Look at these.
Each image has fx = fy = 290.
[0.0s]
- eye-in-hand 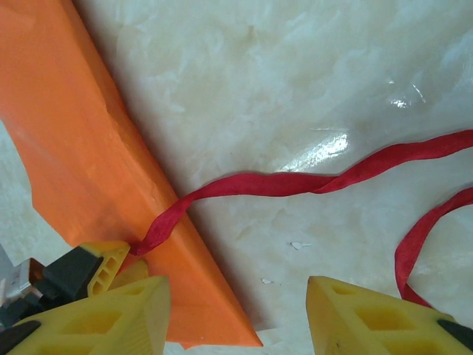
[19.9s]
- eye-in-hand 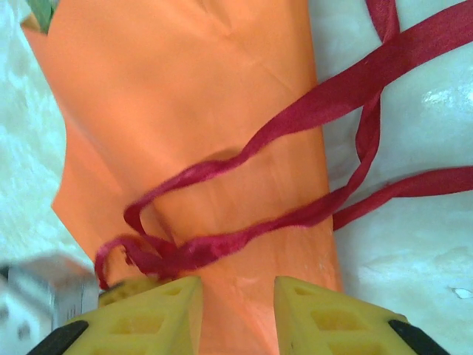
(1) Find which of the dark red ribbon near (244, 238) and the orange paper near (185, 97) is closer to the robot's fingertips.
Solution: Of the dark red ribbon near (244, 238) and the orange paper near (185, 97), the manipulator's fingertips sit nearer to the dark red ribbon.
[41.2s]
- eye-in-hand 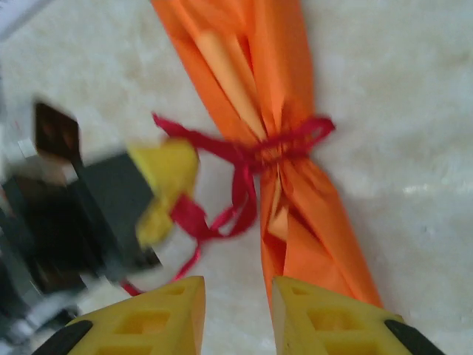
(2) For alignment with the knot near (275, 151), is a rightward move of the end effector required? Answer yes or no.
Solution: yes
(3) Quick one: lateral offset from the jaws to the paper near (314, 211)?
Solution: Measured left/right from the fingertips, the paper near (314, 211) sits 6.6 cm to the right.
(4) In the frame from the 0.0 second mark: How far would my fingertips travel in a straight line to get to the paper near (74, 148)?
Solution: The Euclidean distance from the gripper fingertips to the paper near (74, 148) is 25.1 cm.
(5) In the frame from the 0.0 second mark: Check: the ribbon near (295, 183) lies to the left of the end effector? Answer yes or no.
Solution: no
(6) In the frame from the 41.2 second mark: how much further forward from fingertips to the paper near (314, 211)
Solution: The paper near (314, 211) lies ahead of the gripper tips, along the gripper axis, by 14.3 cm.
